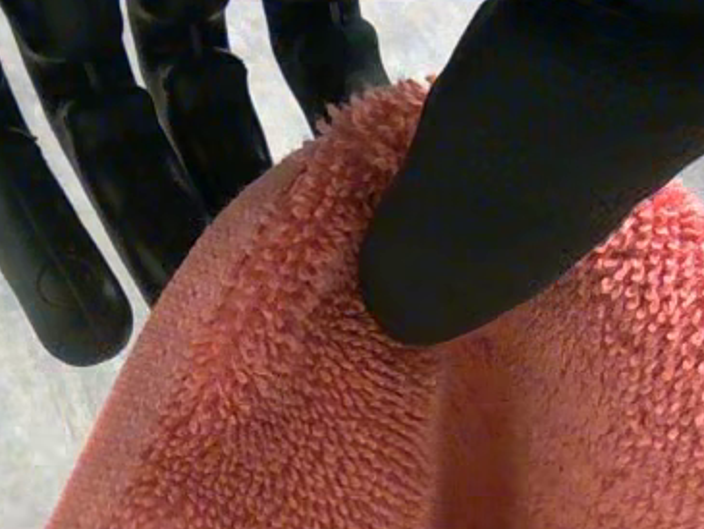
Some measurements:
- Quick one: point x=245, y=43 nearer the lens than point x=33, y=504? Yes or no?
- No
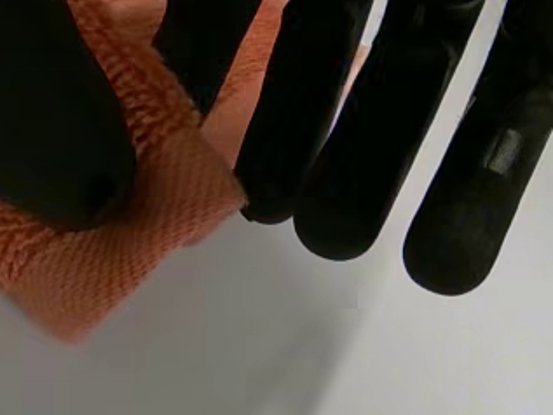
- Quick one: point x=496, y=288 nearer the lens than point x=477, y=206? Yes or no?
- No
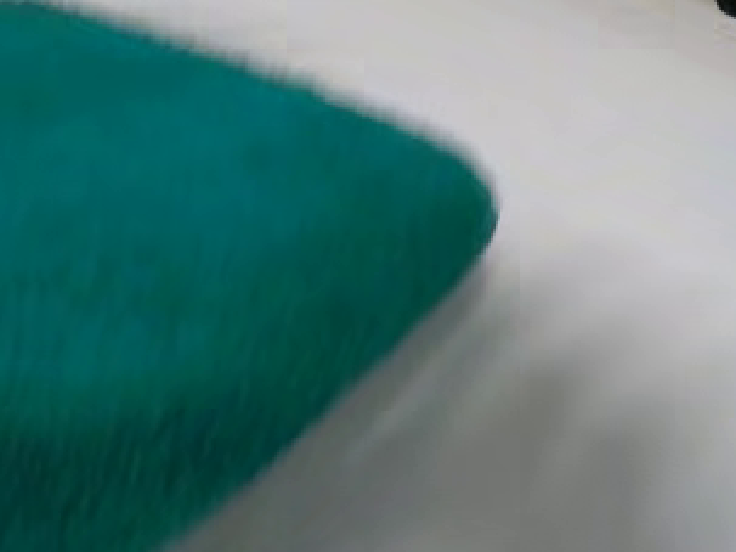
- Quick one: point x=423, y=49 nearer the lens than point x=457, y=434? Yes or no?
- No
